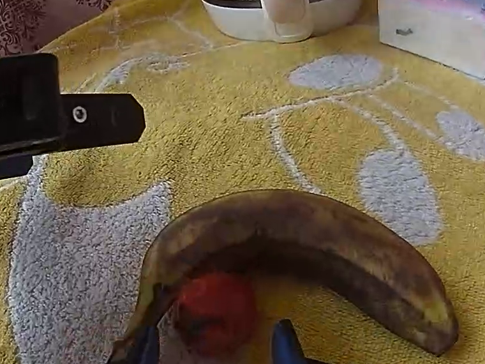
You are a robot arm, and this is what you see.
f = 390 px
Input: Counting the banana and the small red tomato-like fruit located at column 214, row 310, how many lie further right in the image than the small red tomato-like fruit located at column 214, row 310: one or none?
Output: one
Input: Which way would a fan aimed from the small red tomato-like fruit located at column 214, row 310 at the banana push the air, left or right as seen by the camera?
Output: right
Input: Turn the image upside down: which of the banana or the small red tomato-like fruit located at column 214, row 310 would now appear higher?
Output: the small red tomato-like fruit
